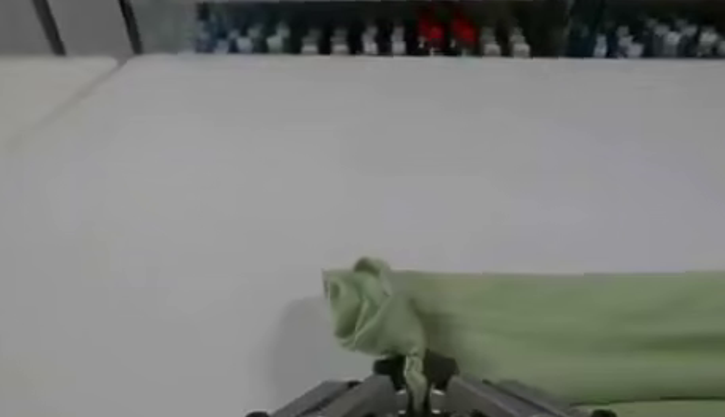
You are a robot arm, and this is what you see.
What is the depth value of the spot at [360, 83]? 50.9 cm.
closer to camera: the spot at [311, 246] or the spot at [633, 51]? The spot at [311, 246].
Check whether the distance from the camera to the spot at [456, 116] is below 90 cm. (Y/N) Y.
